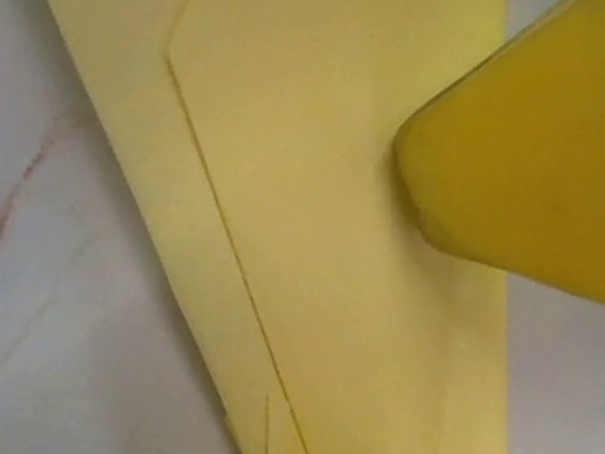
I want to know how far the paper at (356, 99) is from the camera.
a) 3 in b) 2 in
a) 3 in
what is distance of the spot at pixel (457, 436) to the camera
a) 2 in b) 4 in
b) 4 in
Report the depth value at the spot at pixel (283, 371). (in inches) Roughly is fine.
3 in
From where this photo was taken, how far away is the spot at pixel (252, 179)? (in inches) Roughly is fine.
3 in
Which one is closer up, the spot at pixel (376, 252) or the spot at pixel (546, 66)?
a) the spot at pixel (376, 252) b) the spot at pixel (546, 66)
b) the spot at pixel (546, 66)
Is the spot at pixel (268, 294) less than 1 in away from where the picture was taken?
a) No b) Yes
a) No
How far is the spot at pixel (282, 417) from me, looking through this camera?
a) 1 in b) 3 in c) 2 in
b) 3 in
